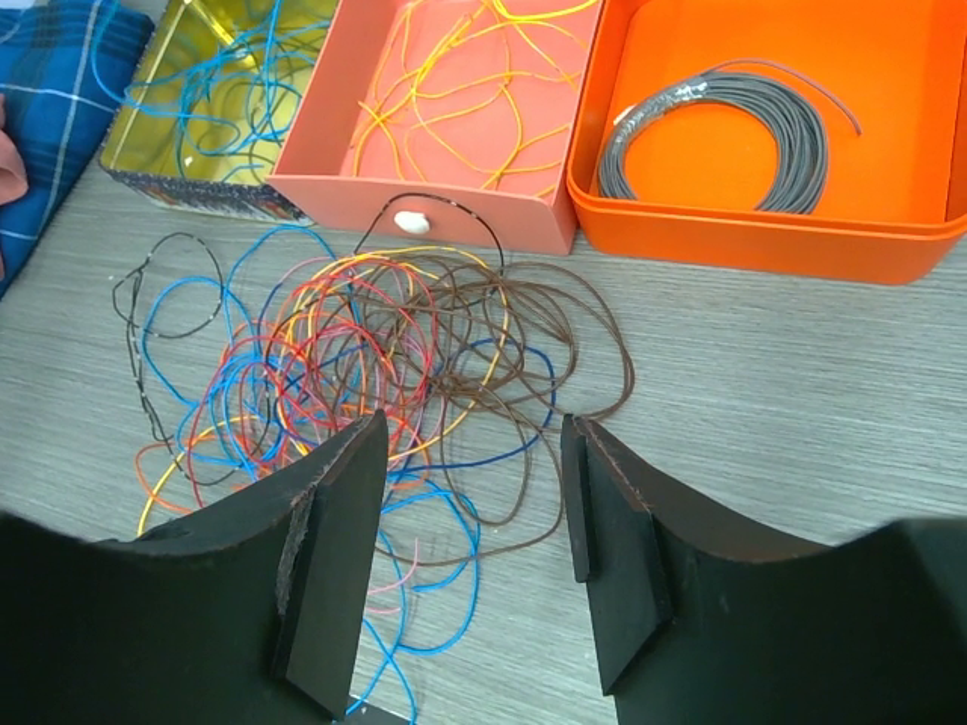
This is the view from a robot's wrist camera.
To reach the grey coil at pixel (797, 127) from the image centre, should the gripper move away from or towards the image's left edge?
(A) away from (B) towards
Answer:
A
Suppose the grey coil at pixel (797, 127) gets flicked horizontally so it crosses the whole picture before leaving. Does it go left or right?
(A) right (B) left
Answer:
B
